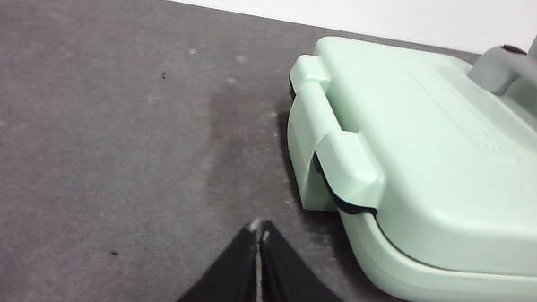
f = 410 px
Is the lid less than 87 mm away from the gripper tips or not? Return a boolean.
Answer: false
